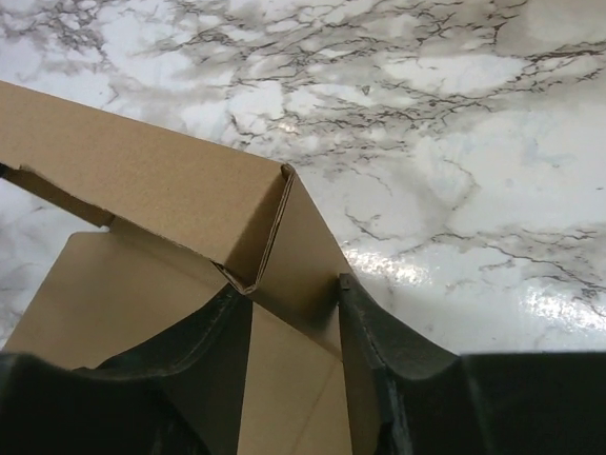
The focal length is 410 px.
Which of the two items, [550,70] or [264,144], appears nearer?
[550,70]

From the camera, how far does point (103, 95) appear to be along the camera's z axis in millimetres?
342

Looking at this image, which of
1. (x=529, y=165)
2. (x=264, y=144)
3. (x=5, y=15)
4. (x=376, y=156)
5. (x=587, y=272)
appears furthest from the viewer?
(x=5, y=15)

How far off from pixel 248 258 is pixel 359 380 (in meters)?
0.04

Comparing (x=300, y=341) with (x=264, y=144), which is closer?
(x=300, y=341)

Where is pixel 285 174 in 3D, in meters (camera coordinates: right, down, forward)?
(-0.004, -0.013, 0.102)

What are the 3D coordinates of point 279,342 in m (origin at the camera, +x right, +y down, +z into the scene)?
(-0.012, 0.061, 0.219)

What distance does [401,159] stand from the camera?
22.8cm

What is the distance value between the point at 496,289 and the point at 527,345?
2.8 centimetres

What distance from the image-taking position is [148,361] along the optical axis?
7.6cm

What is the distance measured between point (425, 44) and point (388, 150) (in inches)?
2.70

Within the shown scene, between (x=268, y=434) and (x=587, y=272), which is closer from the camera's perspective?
(x=587, y=272)

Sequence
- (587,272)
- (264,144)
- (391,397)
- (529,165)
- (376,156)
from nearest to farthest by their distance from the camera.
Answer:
(391,397) → (587,272) → (529,165) → (376,156) → (264,144)

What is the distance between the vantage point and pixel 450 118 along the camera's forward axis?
0.733 ft

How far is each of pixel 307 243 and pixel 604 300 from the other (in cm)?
14.4

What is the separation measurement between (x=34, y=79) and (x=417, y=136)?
362mm

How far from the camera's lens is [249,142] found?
0.889 feet

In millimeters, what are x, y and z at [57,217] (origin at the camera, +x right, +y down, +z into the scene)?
(-192, -8, 324)

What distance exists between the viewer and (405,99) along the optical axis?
237 millimetres

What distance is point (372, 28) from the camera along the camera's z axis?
0.847 feet

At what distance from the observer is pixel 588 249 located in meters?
0.18

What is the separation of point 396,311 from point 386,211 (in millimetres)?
54

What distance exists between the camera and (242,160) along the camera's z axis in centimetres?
10.3
